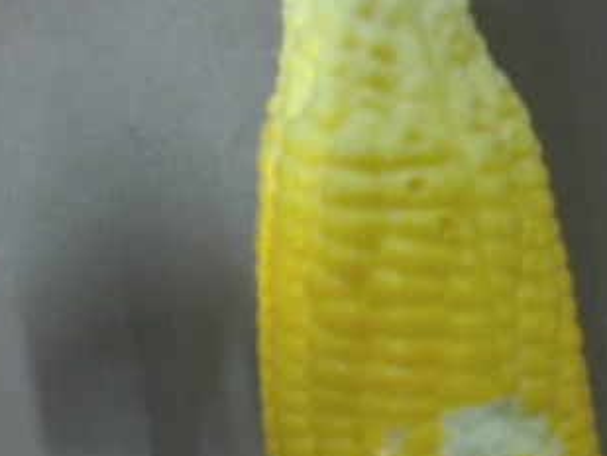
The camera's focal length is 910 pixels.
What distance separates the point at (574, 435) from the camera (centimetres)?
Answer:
12.2 cm
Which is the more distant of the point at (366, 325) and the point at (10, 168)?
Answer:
The point at (10, 168)
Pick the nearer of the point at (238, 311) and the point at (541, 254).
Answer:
The point at (541, 254)
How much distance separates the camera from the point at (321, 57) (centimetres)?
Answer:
11.6 cm
